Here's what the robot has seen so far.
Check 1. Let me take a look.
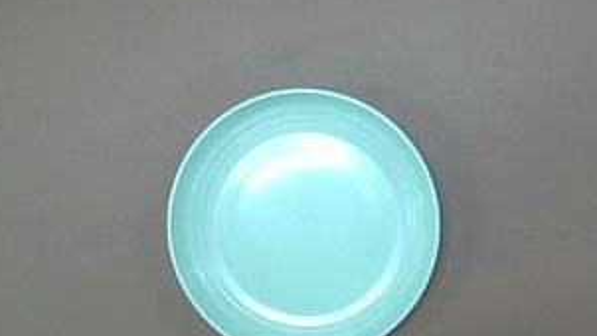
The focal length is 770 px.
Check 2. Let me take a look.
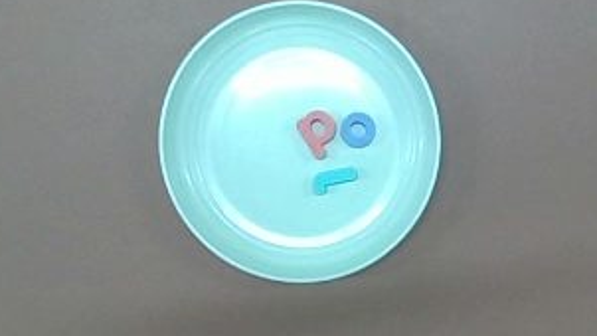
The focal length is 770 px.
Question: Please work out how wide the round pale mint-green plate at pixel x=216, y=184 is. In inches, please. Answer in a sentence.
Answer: That'd be about 7.8 in.

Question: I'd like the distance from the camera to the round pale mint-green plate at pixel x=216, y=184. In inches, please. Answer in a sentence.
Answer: I'd say 22.0 in.

